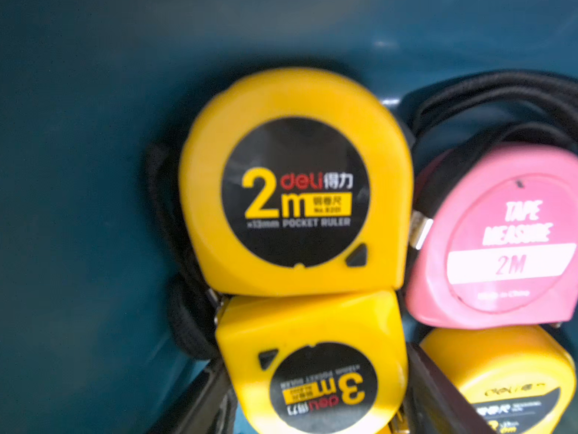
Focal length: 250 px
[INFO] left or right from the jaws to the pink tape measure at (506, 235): right
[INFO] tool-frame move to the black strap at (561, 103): right: 8 centimetres, up: 8 centimetres, forward: 2 centimetres
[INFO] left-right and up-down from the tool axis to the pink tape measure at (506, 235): right: 6 centimetres, up: 5 centimetres
